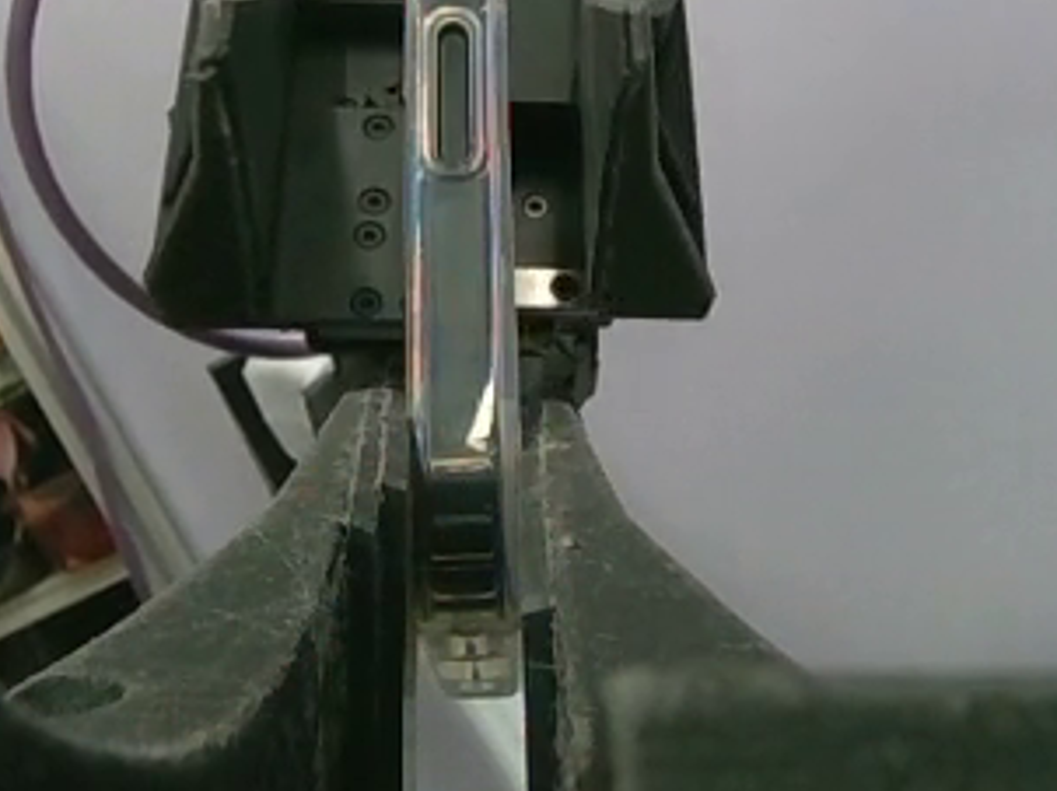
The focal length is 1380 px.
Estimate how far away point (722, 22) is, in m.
0.77
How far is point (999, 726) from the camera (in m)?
0.03
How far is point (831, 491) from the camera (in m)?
0.81
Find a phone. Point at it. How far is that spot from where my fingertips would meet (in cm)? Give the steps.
Where the fingertips would meet: pixel (471, 432), depth ~ 14.9 cm
Phone: pixel (463, 400), depth ~ 13.8 cm
Ahead = object depth - fingertip depth = 13.8 - 14.9 = -1.1 cm
Right of the fingertips ~ 0.0 cm
Down from the fingertips ~ -0.5 cm
Total distance = sqrt(ahead**2 + right**2 + down**2) = sqrt((-1.1)**2 + 0.0**2 + (-0.5)**2) = 1.2 cm
